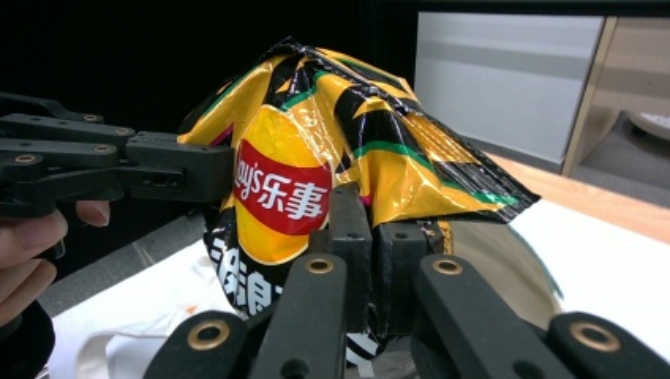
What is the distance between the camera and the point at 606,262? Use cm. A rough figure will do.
Estimated at 33 cm.
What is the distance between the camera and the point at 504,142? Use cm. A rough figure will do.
Estimated at 149 cm.
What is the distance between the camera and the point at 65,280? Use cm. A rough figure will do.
Estimated at 119 cm.
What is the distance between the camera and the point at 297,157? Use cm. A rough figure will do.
Estimated at 13 cm.
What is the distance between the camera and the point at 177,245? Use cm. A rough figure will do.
Estimated at 126 cm.
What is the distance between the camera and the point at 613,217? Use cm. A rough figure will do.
Estimated at 39 cm.
